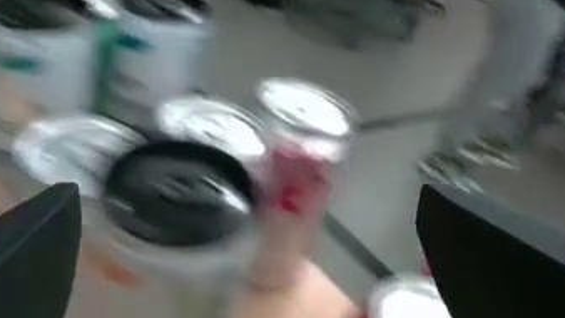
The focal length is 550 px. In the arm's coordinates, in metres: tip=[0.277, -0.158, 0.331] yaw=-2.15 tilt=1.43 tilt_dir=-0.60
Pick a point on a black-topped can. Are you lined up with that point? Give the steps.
Black-topped can: pixel (166, 258)
Where the gripper would land, going straight down: below the image
Error right in the image ≈ -0.016 m
Error up in the image ≈ 0.028 m
Image right, in the arm's axes = (cos(yaw), sin(yaw)) = (cos(-2.15), sin(-2.15)) = (-0.547, -0.837)
Image up, in the arm's axes = (-sin(yaw), cos(yaw)) = (0.837, -0.547)
Move = error right × image right + error up × image up = -0.016 × (-0.547, -0.837) + 0.028 × (0.837, -0.547) = (0.032, -0.002) m
Goal = tip + move = (0.277, -0.158) + (0.032, -0.002) = (0.309, -0.160) m
Distance to move = √(0.032² + (-0.002)²) = 0.032 m
Lined up (within 0.02 m)? 0.032 ≥ 0.02, so no
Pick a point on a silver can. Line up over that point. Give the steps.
Silver can: pixel (206, 121)
Where the gripper would land, going straight down: below the image
Error right in the image ≈ -0.002 m
Error up in the image ≈ 0.154 m
Image right, in the arm's axes = (cos(yaw), sin(yaw)) = (cos(-2.15), sin(-2.15)) = (-0.547, -0.837)
Image up, in the arm's axes = (-sin(yaw), cos(yaw)) = (0.837, -0.547)
Move = error right × image right + error up × image up = -0.002 × (-0.547, -0.837) + 0.154 × (0.837, -0.547) = (0.130, -0.083) m
Goal = tip + move = (0.277, -0.158) + (0.130, -0.083) = (0.407, -0.241) m
Distance to move = √(0.130² + (-0.083)²) = 0.154 m
Lined up already (within 0.02 m)? 0.154 ≥ 0.02, so no
